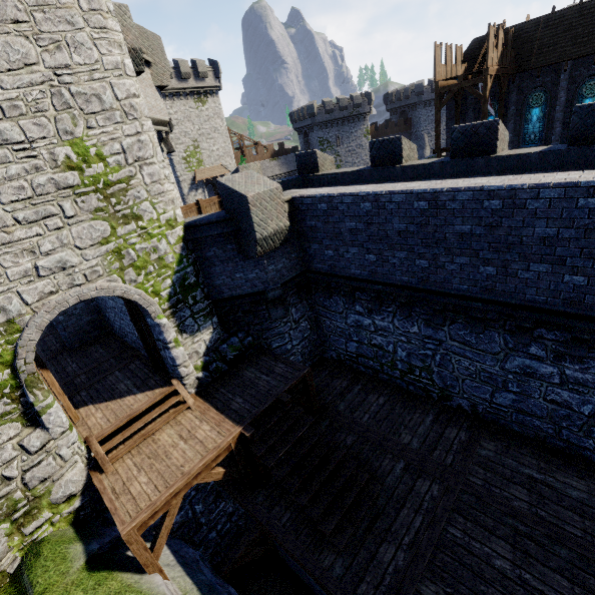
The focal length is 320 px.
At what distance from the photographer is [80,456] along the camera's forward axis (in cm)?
807

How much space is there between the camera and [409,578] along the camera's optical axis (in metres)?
6.85

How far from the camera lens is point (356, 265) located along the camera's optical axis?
986cm

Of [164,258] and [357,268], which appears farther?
[357,268]

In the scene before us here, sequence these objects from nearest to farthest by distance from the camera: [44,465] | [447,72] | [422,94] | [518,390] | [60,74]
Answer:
[60,74]
[44,465]
[518,390]
[447,72]
[422,94]

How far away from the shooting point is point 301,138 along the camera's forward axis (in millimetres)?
60194

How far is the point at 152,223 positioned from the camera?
854 cm

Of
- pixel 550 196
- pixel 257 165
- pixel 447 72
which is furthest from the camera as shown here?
pixel 447 72

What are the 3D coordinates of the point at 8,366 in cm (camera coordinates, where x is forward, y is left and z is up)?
(687, 631, -148)

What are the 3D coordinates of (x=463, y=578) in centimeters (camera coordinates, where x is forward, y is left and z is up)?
(674, -338, -573)

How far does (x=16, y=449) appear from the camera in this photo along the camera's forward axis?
7.09 meters

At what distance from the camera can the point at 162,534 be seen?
7370 mm

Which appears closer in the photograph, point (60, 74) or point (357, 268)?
point (60, 74)

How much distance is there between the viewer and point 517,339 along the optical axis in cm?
795

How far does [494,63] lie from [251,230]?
72.5ft

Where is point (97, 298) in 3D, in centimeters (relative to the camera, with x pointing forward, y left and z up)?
(1414, 896, 1)

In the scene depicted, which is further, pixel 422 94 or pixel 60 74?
pixel 422 94

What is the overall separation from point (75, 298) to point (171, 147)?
10209mm

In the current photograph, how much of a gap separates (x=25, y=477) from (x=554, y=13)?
37364mm

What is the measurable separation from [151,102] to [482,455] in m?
16.8

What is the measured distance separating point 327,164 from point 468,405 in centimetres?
1127

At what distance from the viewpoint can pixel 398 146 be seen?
1163cm

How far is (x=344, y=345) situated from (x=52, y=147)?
10.6 m
